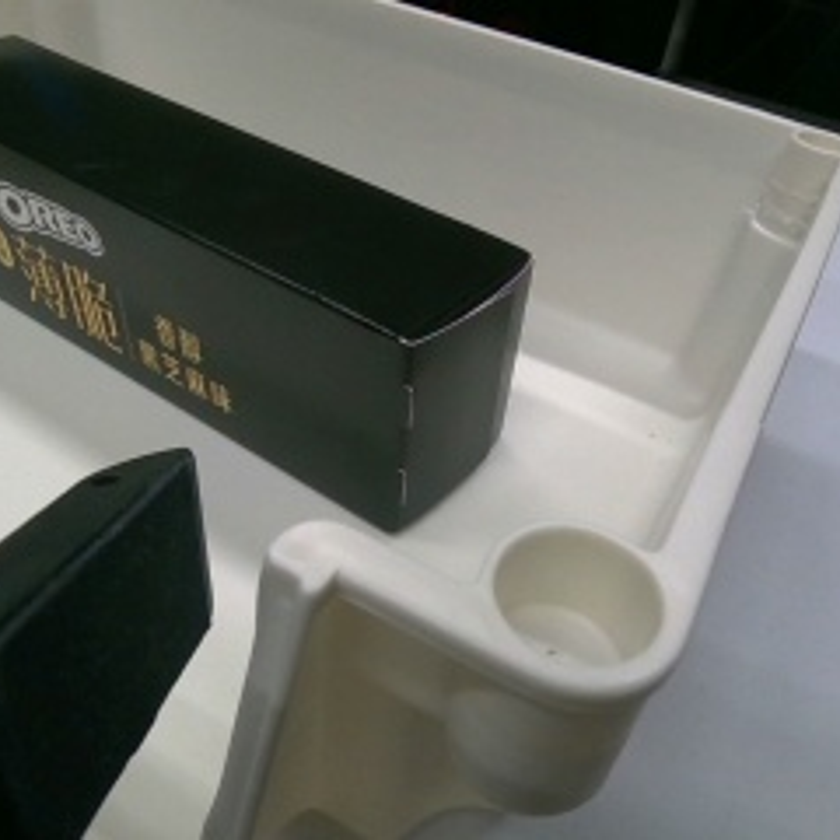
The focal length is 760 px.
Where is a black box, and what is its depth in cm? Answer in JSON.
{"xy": [187, 264], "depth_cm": 16.1}
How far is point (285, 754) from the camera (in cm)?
8.4
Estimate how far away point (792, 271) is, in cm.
13.1
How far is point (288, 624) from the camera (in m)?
0.068
